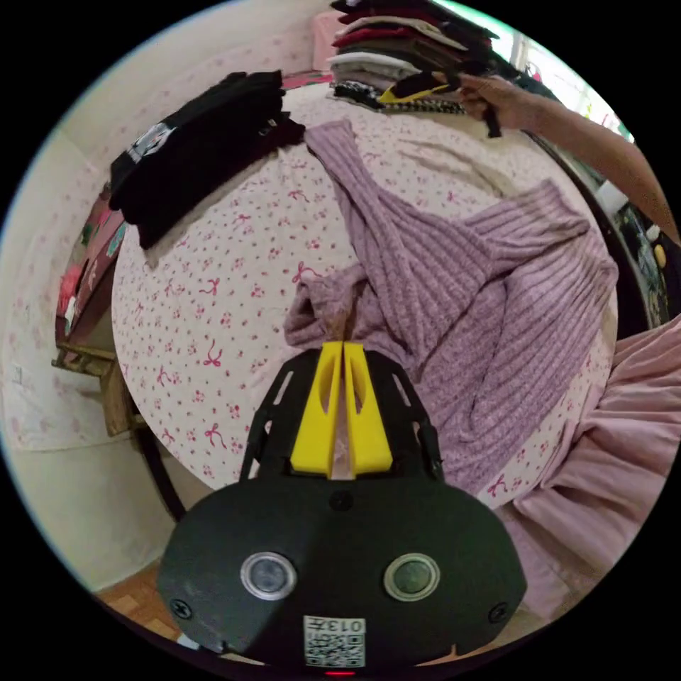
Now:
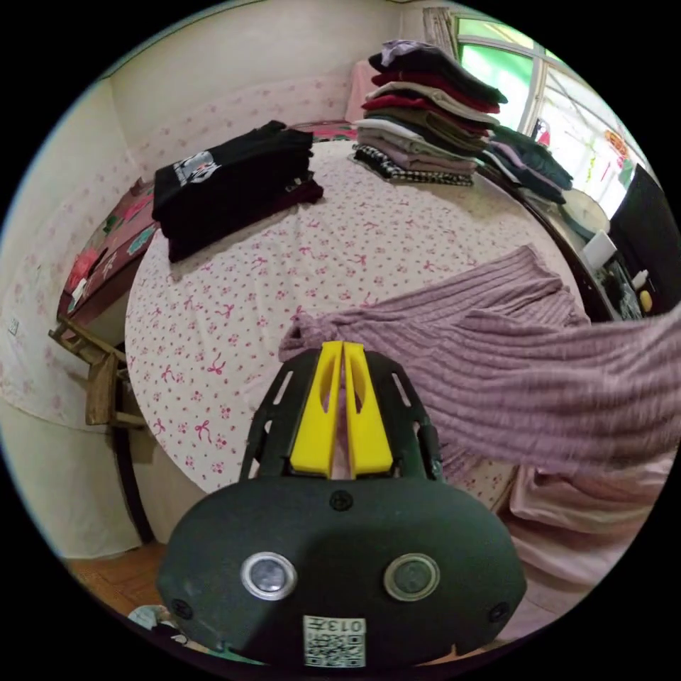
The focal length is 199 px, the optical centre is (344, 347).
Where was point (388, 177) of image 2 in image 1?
[379, 108]
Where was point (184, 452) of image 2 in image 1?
[199, 461]
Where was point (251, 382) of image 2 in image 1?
[257, 371]
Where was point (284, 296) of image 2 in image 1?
[278, 253]
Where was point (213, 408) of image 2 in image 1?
[219, 408]
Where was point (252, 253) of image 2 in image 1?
[232, 212]
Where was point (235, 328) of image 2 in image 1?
[225, 306]
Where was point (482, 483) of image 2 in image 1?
[529, 451]
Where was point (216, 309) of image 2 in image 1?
[199, 288]
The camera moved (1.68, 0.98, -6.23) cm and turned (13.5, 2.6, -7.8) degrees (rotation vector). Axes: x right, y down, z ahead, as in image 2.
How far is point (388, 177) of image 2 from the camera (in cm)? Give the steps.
In image 1: (379, 108)
Lens distortion: too large to triangulate
Depth by eye ≈ 45.9 cm
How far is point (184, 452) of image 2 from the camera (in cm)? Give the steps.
In image 1: (199, 461)
Lens distortion: too large to triangulate
Depth by eye ≈ 21.4 cm
